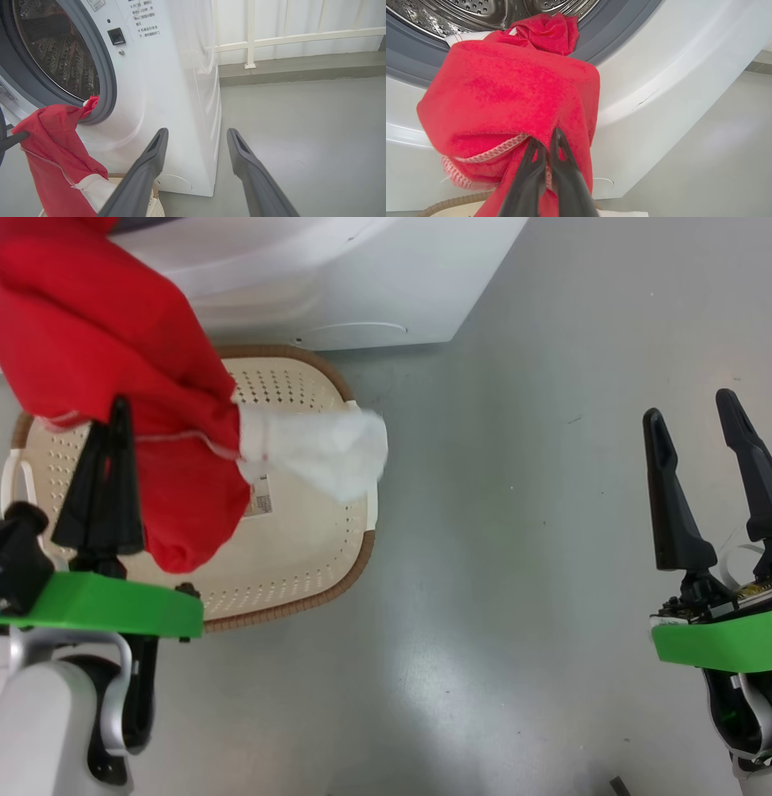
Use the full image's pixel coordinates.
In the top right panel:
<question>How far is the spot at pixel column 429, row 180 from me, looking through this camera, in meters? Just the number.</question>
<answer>0.248</answer>
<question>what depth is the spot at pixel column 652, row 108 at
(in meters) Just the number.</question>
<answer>0.259</answer>
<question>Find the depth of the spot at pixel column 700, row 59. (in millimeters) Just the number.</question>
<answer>227</answer>
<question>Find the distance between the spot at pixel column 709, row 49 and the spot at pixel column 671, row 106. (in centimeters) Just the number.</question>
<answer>7.5</answer>
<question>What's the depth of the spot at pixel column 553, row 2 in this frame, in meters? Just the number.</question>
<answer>0.490</answer>
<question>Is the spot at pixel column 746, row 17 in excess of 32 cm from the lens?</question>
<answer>no</answer>
